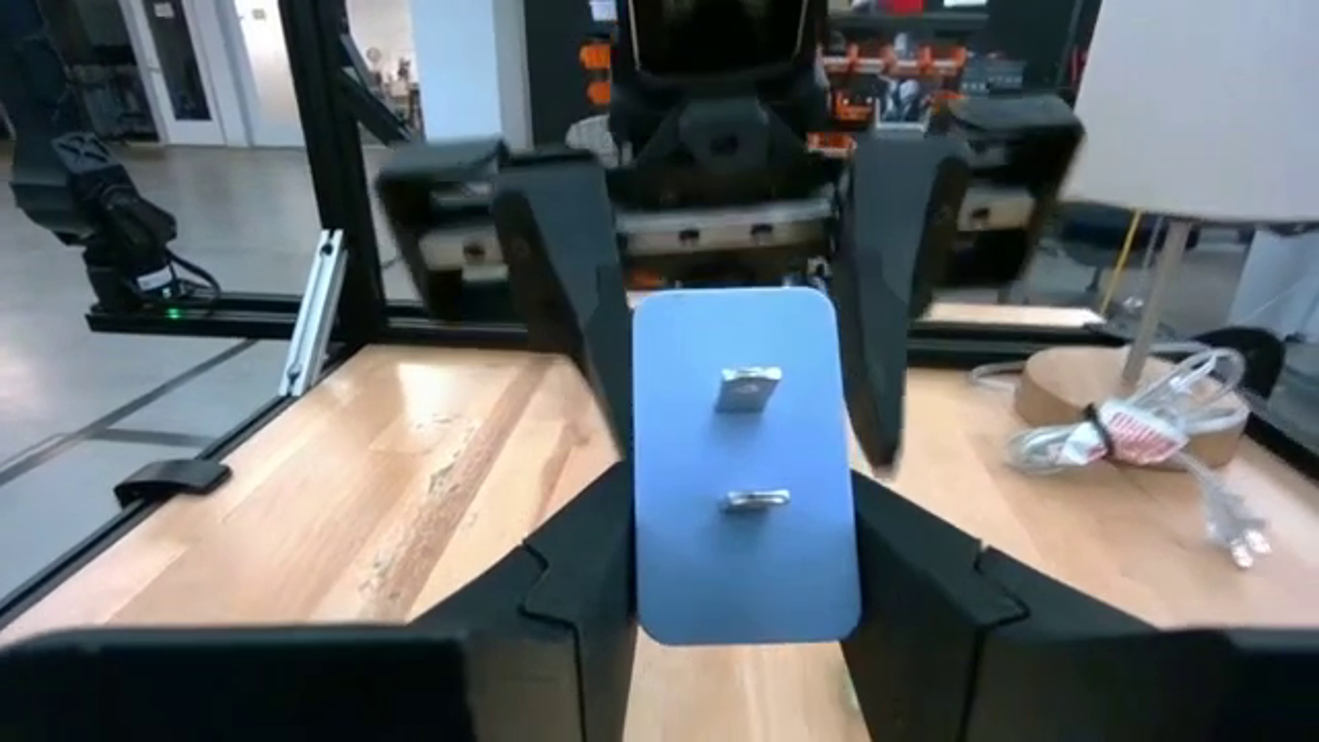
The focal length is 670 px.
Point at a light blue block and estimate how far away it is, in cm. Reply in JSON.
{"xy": [749, 580], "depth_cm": 8.4}
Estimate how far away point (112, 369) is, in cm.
254.8
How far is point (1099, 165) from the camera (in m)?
0.44
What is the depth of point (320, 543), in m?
0.38
